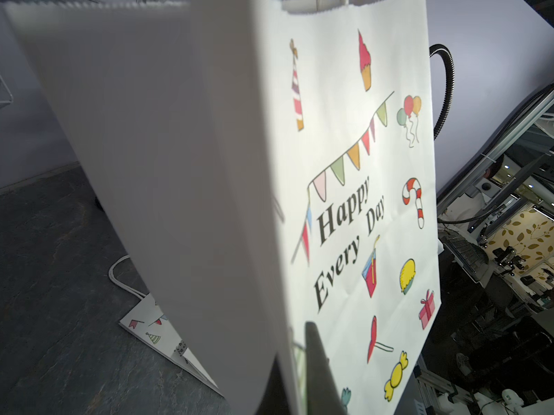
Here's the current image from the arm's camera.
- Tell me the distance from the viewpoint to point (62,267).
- Point (62,267) sits about 0.499 m away.
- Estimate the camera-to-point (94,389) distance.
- 0.396 m or so.
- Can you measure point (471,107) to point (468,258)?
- It's about 0.431 m.
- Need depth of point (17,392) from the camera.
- Point (17,392) sits about 0.361 m away.
